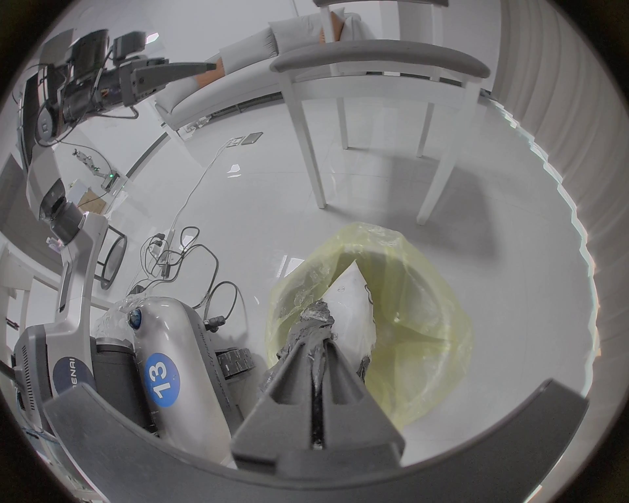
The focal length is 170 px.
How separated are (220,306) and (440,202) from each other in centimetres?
82.8

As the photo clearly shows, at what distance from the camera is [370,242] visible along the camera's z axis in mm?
230

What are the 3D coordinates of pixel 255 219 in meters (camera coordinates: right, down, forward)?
(-0.227, -0.122, 0.629)

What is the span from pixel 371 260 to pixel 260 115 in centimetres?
163.0

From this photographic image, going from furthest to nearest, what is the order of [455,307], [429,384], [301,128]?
[301,128], [455,307], [429,384]

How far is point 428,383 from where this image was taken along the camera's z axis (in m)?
0.138

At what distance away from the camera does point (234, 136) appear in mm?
1097

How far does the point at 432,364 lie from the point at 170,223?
1183 millimetres

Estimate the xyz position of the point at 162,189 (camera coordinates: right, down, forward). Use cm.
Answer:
(-122.8, -50.1, 103.7)

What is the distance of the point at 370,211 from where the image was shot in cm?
53.7

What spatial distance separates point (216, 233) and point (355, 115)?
104.1cm

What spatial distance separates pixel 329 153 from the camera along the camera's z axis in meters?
0.722

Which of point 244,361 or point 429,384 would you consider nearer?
point 429,384

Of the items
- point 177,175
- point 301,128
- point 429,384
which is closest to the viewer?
point 429,384

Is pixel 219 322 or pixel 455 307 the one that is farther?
pixel 219 322

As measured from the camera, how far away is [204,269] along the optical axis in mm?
584

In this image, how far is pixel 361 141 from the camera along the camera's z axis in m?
0.721

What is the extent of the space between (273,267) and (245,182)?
493 mm

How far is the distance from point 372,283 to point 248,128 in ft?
4.735

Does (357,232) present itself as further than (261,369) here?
No

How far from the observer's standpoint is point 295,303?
21.4 cm

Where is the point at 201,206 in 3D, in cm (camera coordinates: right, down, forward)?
(-57.8, -23.2, 76.4)

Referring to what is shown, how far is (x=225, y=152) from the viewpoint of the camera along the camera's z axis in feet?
3.243
